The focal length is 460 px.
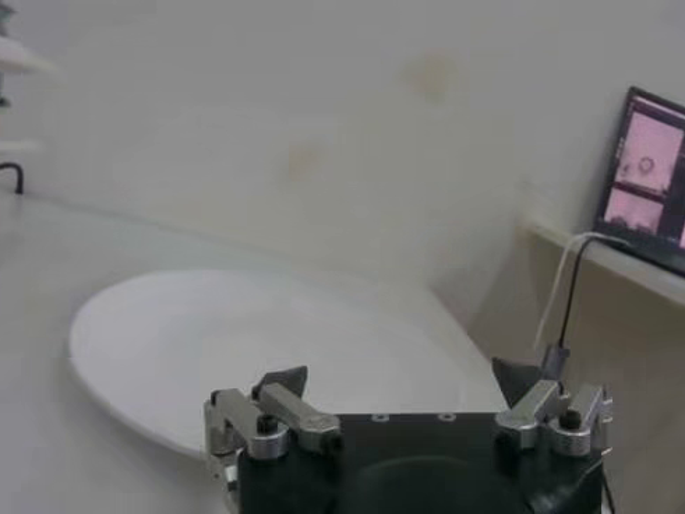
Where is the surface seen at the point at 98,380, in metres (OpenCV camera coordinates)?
(-0.145, 0.074, 0.285)

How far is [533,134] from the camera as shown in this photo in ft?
2.428

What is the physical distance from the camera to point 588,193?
0.777 metres

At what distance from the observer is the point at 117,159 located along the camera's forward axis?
0.673 metres

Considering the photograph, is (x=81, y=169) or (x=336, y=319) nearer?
(x=336, y=319)

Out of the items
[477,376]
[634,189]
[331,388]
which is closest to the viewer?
[331,388]

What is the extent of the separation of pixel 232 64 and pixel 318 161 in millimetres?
177

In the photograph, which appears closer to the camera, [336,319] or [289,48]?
[336,319]

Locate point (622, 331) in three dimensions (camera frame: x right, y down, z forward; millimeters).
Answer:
(531, 141, 822)

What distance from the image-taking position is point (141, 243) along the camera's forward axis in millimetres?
613

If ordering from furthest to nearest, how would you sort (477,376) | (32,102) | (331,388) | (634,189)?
1. (634,189)
2. (32,102)
3. (477,376)
4. (331,388)

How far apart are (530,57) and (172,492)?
74.6 cm

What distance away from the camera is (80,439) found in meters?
0.275

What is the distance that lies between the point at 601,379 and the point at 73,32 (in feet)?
3.395

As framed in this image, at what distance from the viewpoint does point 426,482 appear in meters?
0.127

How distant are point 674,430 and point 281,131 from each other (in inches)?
38.81

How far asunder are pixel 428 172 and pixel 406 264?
155 mm

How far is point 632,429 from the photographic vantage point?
0.885 m

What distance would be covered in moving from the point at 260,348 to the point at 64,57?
0.513 m

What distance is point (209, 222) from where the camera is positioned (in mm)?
708

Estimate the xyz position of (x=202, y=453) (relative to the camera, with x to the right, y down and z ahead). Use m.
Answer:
(-0.073, 0.103, 0.245)

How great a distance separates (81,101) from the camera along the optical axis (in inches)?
25.70
